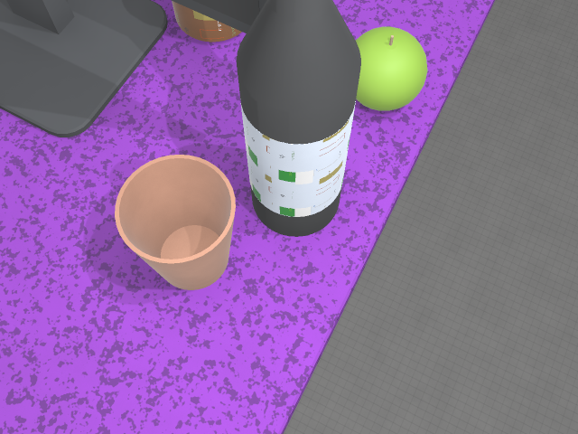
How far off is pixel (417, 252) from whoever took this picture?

153.9 cm

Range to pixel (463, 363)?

143.0 cm

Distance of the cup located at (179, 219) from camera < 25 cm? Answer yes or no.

No

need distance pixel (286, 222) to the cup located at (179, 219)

8.9 cm

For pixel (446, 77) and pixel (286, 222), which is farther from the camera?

Pixel (446, 77)

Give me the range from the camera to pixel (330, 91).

38.0 cm

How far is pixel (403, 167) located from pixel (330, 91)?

21.6 cm

